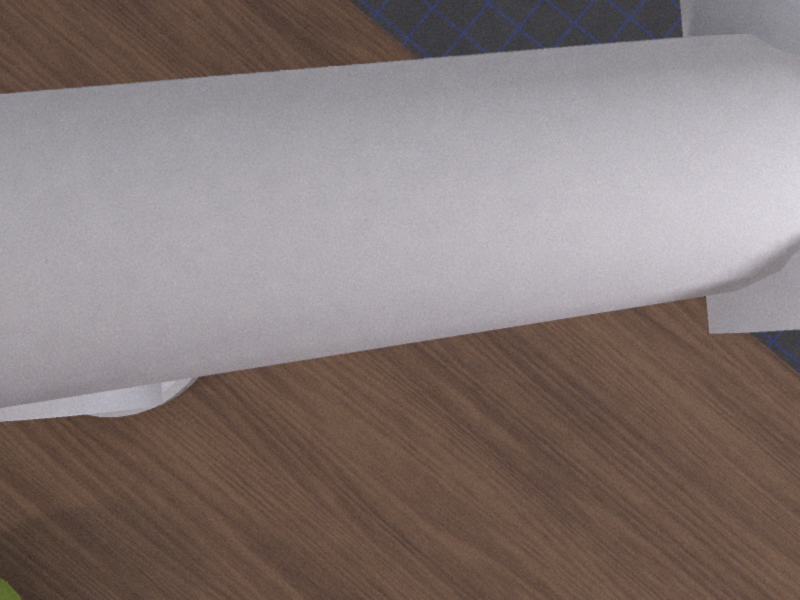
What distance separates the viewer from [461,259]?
314 millimetres

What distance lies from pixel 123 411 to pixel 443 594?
0.561 feet

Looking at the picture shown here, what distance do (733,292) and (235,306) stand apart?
12.4cm

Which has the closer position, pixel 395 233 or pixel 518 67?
pixel 395 233

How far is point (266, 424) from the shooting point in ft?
2.561

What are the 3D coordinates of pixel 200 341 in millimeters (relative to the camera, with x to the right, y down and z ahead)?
(-36, 7, 300)

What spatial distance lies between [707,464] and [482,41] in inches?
27.31

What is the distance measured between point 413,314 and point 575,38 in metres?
1.118

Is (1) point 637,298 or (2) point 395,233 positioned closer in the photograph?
(2) point 395,233

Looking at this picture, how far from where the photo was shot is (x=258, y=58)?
782mm

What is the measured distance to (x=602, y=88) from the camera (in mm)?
330

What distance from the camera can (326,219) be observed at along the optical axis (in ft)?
0.984

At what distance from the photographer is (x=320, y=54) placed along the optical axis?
0.782 meters

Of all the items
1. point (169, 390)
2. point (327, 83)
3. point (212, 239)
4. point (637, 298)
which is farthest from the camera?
point (169, 390)

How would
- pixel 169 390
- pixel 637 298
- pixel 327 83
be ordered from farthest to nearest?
1. pixel 169 390
2. pixel 637 298
3. pixel 327 83

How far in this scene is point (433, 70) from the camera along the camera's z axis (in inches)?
12.78

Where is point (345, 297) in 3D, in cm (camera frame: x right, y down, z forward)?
(-1.0, 0.0, 30.7)

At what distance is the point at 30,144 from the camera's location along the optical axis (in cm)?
28.4

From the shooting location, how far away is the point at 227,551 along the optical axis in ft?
2.559

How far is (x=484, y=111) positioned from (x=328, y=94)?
1.19 inches

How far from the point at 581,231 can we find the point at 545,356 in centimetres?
46.0

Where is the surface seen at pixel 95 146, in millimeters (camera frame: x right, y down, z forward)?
(-52, -26, 288)
